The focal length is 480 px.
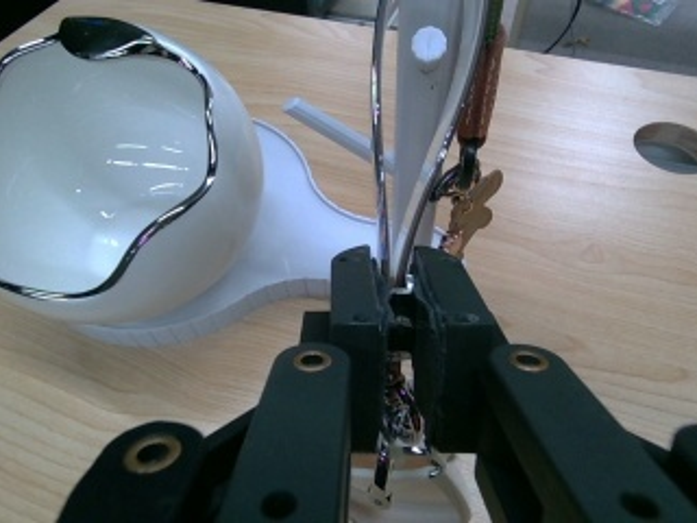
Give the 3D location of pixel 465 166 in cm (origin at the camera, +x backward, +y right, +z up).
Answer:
(-17.3, 4.3, 3.5)

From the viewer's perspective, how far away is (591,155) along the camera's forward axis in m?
0.301

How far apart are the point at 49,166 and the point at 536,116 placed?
30.0 centimetres

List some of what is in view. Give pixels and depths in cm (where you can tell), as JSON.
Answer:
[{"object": "copper pendant", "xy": [471, 208], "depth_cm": 19.7}, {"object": "post", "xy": [428, 66], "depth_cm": 12.7}, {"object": "thin silver chain", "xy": [380, 164]}]

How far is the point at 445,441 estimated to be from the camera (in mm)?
81

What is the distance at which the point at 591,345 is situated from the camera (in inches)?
8.97

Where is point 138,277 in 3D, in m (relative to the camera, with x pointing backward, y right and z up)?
(-0.176, -0.078, -0.006)

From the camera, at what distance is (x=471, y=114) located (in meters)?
0.152

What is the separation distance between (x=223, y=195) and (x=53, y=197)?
4.67 inches

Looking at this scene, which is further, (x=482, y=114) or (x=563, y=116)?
(x=563, y=116)

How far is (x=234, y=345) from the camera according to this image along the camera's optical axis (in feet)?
0.782

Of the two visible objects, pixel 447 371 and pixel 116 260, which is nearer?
pixel 447 371

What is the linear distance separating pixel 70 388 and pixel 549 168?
0.970ft

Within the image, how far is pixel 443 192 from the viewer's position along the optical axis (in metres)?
0.185

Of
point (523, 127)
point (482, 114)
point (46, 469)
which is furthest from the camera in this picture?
point (523, 127)

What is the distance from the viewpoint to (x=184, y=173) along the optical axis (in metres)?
0.247

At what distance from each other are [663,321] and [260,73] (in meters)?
0.315

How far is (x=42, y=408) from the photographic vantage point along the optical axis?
0.225 m
